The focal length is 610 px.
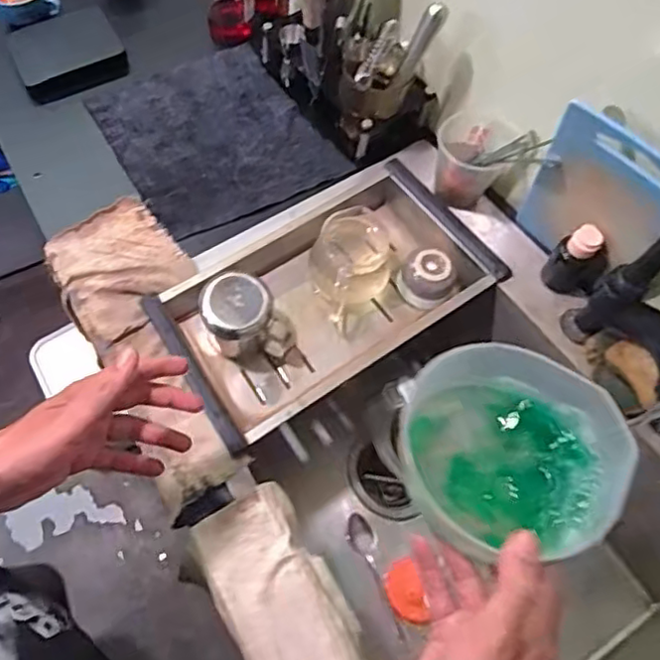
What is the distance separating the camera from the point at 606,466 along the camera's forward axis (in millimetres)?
504

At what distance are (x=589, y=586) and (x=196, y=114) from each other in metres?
0.763

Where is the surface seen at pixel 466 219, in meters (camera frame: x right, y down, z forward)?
(0.165, -0.144, 0.777)

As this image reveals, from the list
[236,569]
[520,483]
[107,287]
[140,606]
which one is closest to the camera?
[520,483]

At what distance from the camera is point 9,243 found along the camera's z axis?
1.672 m

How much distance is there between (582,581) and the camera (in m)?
0.845

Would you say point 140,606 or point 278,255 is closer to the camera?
point 278,255

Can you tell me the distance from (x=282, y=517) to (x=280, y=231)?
0.325 metres

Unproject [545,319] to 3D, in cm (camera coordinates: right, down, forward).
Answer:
(23.0, -2.2, 72.6)

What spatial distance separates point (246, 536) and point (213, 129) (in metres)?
0.512

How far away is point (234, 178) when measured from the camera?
782 mm

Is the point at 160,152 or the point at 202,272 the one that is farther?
the point at 160,152

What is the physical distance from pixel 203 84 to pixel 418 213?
364 millimetres

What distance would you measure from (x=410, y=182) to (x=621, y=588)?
520 millimetres

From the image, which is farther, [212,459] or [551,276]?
[551,276]

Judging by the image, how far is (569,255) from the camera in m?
0.689

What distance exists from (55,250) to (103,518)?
37.44 inches

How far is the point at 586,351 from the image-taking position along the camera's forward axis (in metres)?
0.703

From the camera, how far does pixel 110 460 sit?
0.489 meters

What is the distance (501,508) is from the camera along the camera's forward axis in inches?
20.47

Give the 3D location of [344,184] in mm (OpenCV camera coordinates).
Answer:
(18, -194, 783)

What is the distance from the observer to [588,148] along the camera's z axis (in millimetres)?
585

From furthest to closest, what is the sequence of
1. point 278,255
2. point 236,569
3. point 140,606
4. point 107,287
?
point 140,606, point 278,255, point 107,287, point 236,569
